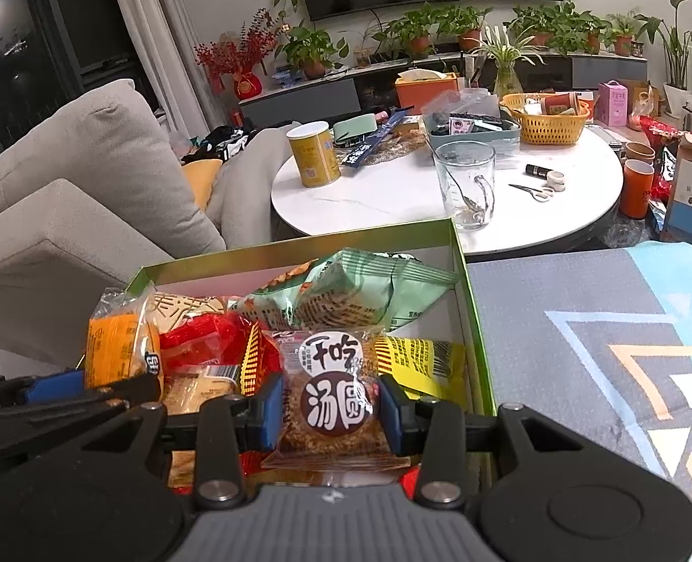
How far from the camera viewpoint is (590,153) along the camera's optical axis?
2.074ft

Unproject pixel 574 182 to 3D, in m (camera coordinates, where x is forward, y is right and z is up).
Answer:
(0.564, 0.405, 0.174)

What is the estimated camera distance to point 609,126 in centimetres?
170.5

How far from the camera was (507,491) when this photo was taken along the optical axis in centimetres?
5.3

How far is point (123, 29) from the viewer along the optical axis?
1475mm

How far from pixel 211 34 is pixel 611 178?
7.398ft

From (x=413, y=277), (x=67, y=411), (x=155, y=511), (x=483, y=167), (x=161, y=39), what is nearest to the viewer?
(x=155, y=511)

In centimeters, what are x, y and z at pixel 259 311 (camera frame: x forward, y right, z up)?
(23.7, -5.5, -1.9)

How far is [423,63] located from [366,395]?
2155 millimetres

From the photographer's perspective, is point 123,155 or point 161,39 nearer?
point 123,155

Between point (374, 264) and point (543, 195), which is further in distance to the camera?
point (543, 195)

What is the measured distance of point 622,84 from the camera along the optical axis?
1.642m

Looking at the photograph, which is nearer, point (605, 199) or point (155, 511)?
point (155, 511)

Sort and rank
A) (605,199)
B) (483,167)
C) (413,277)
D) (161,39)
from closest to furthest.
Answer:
1. (413,277)
2. (483,167)
3. (605,199)
4. (161,39)

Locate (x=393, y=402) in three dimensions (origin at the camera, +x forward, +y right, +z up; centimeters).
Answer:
(10.5, 1.4, -3.5)

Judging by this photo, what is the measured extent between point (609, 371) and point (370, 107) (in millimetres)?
2117

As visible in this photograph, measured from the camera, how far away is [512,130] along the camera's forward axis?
62.8 cm

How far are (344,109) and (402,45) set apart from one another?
1.731 feet

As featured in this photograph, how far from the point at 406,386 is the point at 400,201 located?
1.587ft

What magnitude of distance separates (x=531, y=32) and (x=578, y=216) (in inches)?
78.78

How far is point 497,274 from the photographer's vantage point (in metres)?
0.303

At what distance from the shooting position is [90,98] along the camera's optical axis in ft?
1.053

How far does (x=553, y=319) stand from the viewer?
25.2 centimetres
